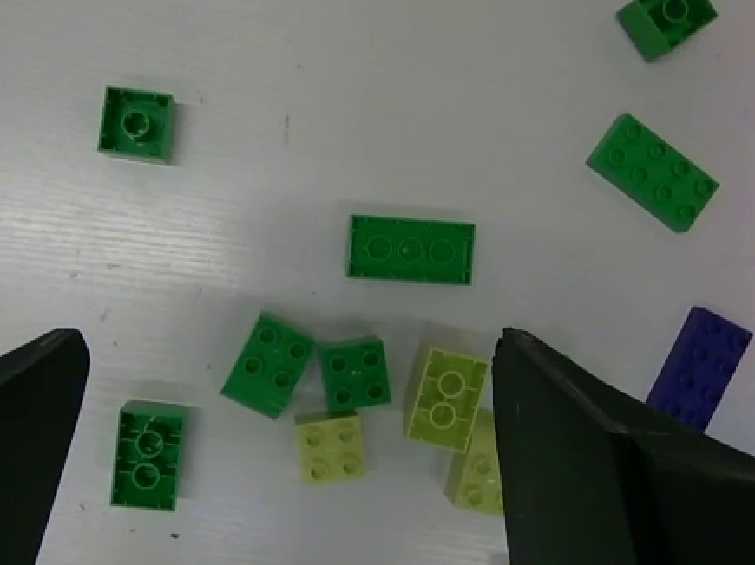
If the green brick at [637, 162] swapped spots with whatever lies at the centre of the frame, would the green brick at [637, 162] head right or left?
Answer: Left
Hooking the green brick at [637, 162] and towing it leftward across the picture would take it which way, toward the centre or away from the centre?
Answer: Toward the centre
